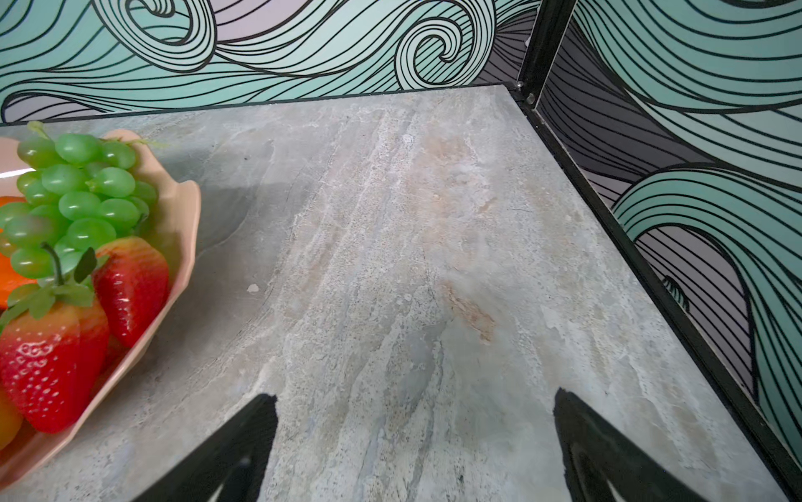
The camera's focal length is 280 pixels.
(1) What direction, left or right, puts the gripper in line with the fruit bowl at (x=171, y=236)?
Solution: left
